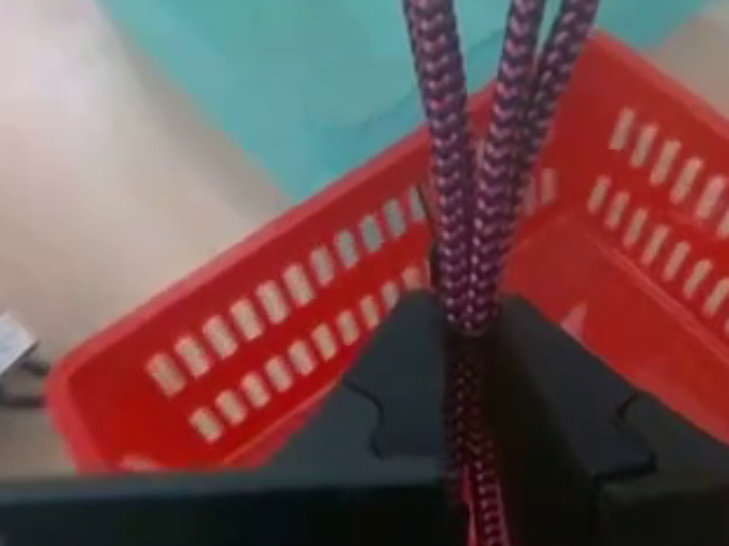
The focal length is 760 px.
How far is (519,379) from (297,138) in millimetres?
111

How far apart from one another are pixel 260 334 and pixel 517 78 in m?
0.107

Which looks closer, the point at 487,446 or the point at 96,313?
the point at 487,446

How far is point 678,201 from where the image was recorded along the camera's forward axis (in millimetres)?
181

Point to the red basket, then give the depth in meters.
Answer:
[669,299], 0.200 meters

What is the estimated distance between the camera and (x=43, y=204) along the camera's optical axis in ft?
0.823

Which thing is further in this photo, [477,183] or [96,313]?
[96,313]

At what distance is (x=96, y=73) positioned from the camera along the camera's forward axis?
0.279 metres

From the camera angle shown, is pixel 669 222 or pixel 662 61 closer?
pixel 669 222

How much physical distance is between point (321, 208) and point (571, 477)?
0.111 metres

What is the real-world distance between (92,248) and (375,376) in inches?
7.32

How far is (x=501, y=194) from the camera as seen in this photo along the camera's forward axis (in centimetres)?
9.4

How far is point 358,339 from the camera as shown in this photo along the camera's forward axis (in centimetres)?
20.1

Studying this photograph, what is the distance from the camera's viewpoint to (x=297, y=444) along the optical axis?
0.213 ft

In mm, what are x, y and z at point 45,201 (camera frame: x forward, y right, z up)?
(251, -103, 24)

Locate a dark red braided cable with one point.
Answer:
(524, 10)

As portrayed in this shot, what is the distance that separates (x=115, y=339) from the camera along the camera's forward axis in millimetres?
159

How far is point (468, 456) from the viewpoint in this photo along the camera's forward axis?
0.314ft

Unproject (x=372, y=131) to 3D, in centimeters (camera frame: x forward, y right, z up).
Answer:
(17.2, 0.2, 3.3)
